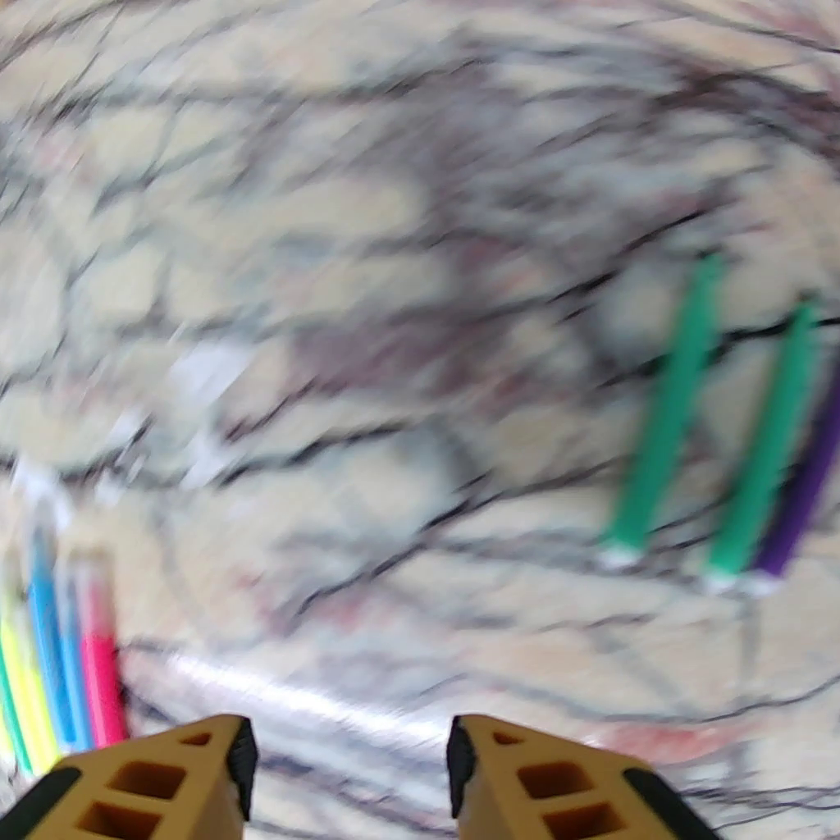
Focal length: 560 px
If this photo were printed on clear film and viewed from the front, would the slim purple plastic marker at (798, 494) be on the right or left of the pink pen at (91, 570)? right
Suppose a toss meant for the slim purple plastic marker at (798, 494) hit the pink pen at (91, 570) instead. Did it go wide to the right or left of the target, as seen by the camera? left
